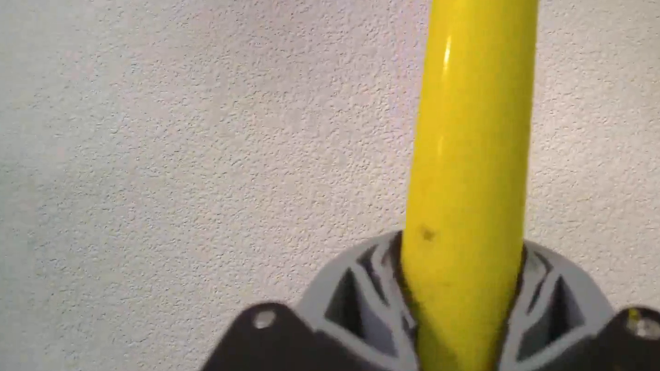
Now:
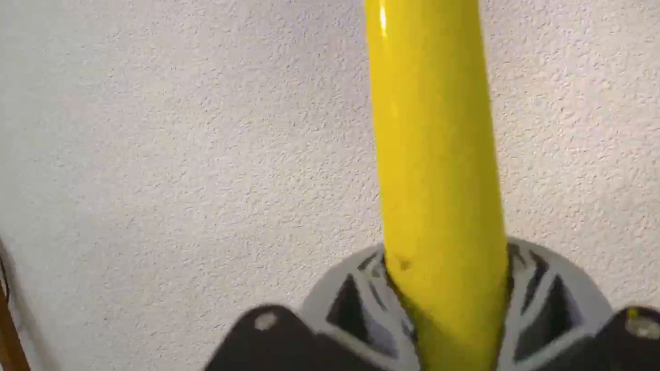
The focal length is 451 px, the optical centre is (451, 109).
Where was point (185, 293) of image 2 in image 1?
[39, 220]
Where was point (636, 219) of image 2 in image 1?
hidden
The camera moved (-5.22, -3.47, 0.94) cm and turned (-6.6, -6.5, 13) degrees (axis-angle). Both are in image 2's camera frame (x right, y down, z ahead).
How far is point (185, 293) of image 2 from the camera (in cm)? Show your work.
In image 1: (39, 220)
Lens distortion: too large to triangulate
Estimated depth: about 36.5 cm
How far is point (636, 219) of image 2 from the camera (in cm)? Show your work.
In image 1: hidden, so can't triangulate
Estimated depth: about 31.6 cm
